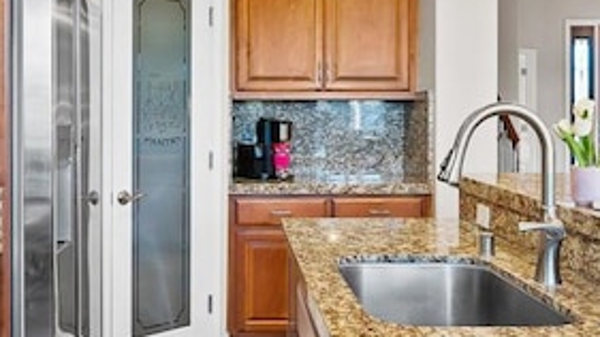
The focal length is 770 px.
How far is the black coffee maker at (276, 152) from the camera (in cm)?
443.0
